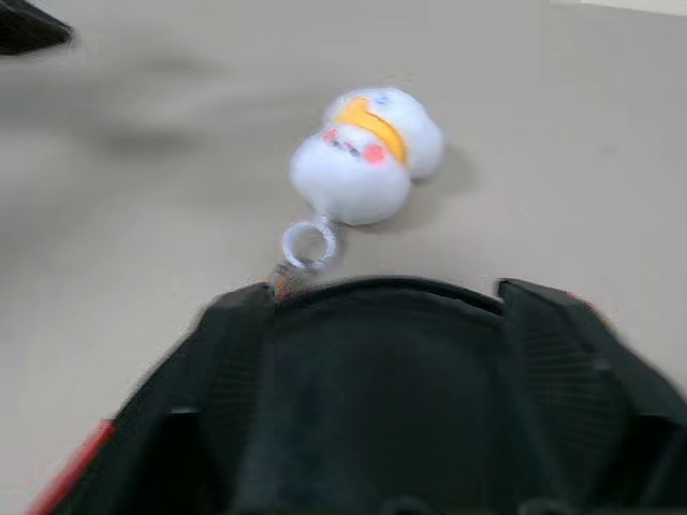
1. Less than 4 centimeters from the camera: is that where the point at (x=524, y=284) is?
no
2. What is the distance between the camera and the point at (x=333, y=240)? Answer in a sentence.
From where the picture was taken, the point at (x=333, y=240) is about 18.5 centimeters away.
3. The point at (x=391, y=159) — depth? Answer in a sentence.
The point at (x=391, y=159) lies at roughly 17.9 centimeters from the camera.
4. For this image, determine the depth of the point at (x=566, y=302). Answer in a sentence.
The point at (x=566, y=302) sits 8.3 centimeters from the camera.
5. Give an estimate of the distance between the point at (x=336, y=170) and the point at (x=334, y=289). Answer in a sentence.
The actual distance between the point at (x=336, y=170) and the point at (x=334, y=289) is close to 5.0 centimeters.
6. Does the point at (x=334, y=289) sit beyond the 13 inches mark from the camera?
no
